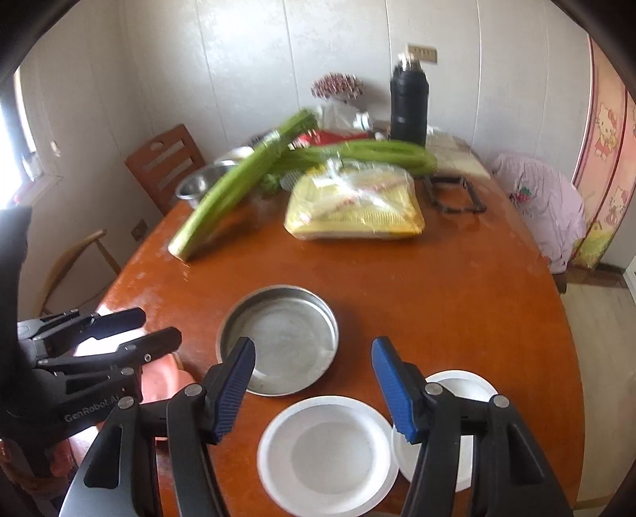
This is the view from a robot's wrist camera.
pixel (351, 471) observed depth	17.0 centimetres
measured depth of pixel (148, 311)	33.0 centimetres
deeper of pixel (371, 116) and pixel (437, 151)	Pixel (371, 116)
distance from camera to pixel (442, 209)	40.3 centimetres
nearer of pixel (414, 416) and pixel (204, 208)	Pixel (414, 416)
